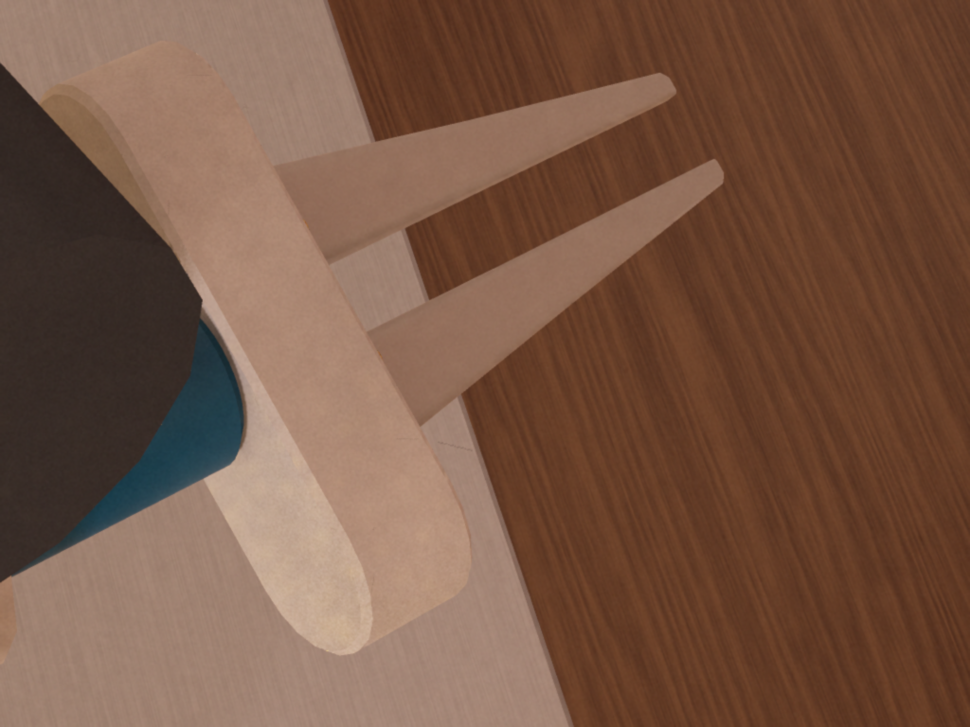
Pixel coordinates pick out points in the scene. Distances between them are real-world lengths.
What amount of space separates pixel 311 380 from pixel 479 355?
0.179ft

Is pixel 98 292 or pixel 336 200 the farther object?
pixel 336 200

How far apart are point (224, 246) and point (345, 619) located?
8.7 cm

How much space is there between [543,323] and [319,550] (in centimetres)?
8.8

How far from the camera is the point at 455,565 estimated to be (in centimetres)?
67.3

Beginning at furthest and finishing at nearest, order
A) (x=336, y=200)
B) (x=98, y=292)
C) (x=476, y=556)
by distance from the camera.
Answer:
(x=476, y=556) → (x=336, y=200) → (x=98, y=292)

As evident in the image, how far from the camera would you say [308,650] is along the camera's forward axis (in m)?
1.013

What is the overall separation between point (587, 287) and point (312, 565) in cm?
10.4

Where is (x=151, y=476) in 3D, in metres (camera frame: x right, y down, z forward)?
(-0.072, 0.024, 0.652)

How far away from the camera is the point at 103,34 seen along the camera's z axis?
1.151 m

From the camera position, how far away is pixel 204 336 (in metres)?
0.658

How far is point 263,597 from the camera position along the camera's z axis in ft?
3.357

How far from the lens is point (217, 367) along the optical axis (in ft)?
2.155

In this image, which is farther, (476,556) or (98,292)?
(476,556)

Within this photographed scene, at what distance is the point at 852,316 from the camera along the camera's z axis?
2000 millimetres

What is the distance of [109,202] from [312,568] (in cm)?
16.9

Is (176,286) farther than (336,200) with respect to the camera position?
No

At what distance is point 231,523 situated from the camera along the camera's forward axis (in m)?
0.694

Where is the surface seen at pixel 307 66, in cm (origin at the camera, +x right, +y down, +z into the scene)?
(-6.7, -11.3, 114.4)

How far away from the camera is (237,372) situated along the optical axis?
66.1 cm

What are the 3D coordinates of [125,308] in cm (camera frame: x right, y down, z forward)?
(-6.3, -1.0, 52.7)

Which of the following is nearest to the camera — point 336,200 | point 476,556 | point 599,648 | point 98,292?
point 98,292

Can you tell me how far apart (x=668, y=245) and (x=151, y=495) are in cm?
139.0
